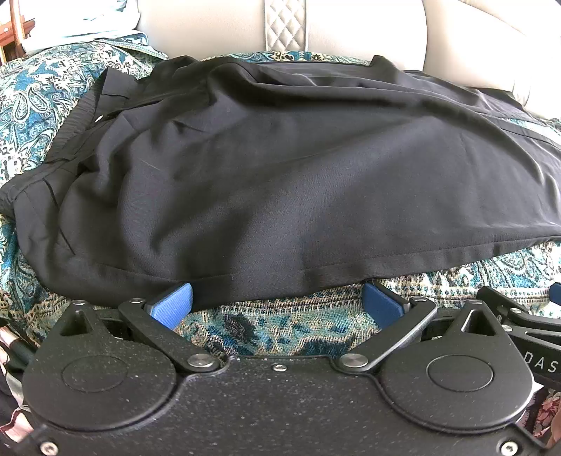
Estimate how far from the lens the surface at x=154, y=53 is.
About 0.426 m.
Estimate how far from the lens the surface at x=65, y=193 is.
About 0.183 m.
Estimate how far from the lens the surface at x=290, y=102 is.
About 0.225 m.
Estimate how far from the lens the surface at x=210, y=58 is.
About 0.466 m.
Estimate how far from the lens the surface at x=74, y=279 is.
About 0.142 m.
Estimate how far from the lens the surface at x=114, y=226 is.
About 0.158 m.
